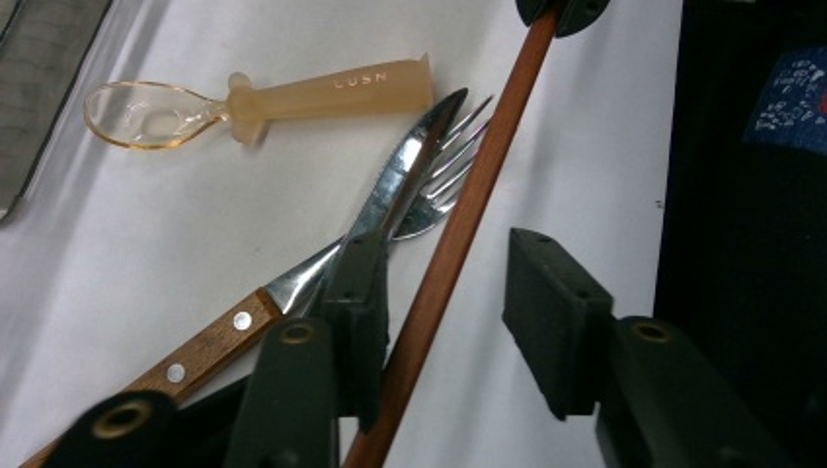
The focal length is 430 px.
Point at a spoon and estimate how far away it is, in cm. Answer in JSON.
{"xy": [141, 114], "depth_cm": 17.2}
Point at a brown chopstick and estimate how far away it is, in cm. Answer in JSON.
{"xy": [371, 443], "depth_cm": 7.0}
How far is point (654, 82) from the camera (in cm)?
16.8
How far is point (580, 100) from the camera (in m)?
0.17
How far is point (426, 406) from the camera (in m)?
0.14
